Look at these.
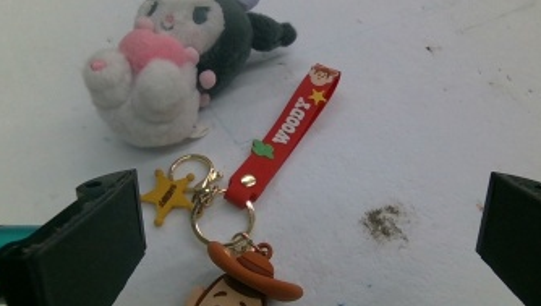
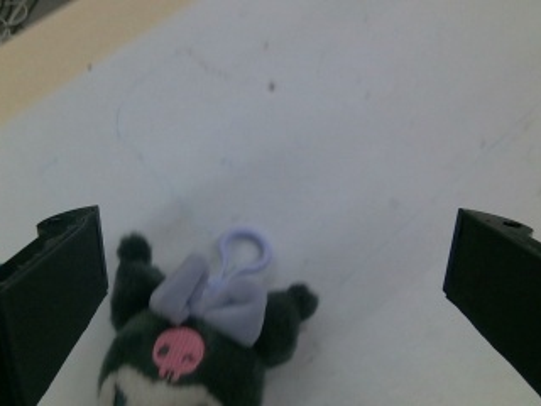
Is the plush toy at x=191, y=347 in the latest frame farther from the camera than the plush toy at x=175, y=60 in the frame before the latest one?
No
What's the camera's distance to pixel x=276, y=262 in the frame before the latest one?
About 16.0 cm
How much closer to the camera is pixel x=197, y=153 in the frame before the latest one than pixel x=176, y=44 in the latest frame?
4.7 cm
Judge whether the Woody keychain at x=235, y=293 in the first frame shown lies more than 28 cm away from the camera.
No
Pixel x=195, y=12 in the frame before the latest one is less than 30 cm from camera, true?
Yes
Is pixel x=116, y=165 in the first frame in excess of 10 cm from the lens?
Yes
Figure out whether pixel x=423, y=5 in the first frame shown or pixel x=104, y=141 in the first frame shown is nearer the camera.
Pixel x=104, y=141 in the first frame shown
